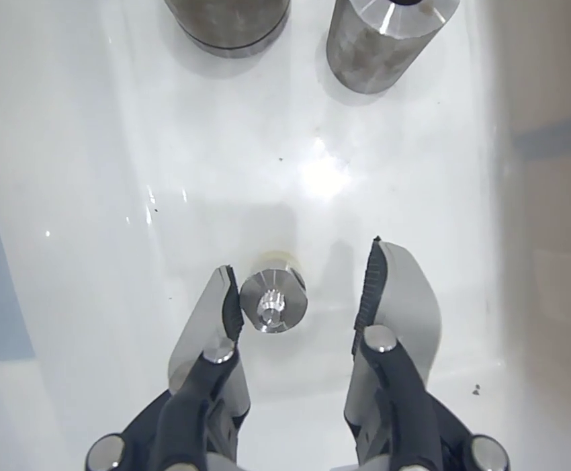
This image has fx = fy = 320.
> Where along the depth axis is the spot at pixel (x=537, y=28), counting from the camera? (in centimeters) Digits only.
11.7
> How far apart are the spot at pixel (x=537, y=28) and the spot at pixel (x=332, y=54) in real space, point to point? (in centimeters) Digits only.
8.1
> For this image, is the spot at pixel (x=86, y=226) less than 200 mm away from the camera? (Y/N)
Y
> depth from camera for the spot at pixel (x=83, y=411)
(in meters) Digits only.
0.163
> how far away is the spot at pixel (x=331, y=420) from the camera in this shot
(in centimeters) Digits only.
16.6
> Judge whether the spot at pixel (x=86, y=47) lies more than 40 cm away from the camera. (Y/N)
N
